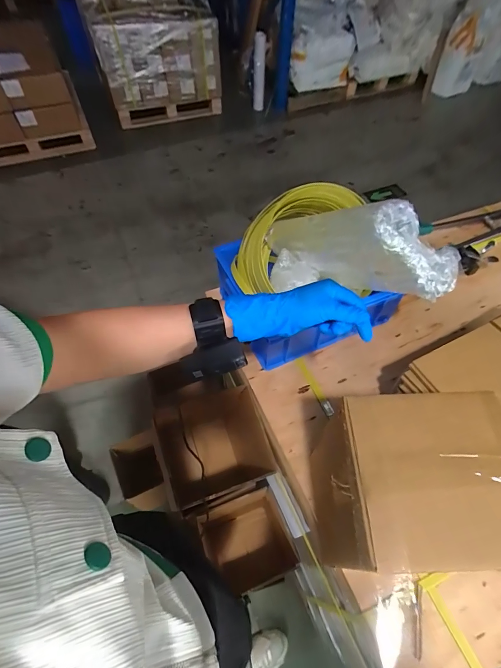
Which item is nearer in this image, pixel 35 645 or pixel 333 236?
pixel 35 645

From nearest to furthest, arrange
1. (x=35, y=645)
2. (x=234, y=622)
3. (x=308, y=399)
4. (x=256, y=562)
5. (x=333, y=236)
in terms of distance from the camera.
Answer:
(x=35, y=645) < (x=234, y=622) < (x=333, y=236) < (x=308, y=399) < (x=256, y=562)

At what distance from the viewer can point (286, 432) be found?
2.091 feet

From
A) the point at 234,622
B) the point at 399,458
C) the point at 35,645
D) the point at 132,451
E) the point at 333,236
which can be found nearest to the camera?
the point at 35,645

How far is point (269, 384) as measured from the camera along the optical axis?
0.696m

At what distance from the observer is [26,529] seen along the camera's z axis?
160 mm

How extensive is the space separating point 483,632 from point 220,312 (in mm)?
600

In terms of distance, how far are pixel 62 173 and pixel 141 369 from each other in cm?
253.3

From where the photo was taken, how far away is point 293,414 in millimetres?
657

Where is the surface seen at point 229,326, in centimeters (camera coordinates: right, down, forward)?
(-2.2, -0.6, 40.0)

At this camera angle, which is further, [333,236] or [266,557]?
[266,557]

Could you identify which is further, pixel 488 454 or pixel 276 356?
pixel 276 356

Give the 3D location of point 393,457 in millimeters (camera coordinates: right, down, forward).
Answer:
(153, 133, 347)

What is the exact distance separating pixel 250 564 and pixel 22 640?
886 millimetres

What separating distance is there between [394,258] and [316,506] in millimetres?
418

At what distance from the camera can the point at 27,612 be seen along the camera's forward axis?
0.471 ft

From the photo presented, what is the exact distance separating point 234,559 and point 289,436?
1.657 ft

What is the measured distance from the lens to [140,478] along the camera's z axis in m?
1.155

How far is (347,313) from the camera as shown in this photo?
0.404 metres

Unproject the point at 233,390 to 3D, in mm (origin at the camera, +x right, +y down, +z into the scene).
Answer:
(-32, 119, 689)

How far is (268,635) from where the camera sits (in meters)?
0.959

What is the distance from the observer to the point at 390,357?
73.5 cm

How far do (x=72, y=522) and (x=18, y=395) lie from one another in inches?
4.56
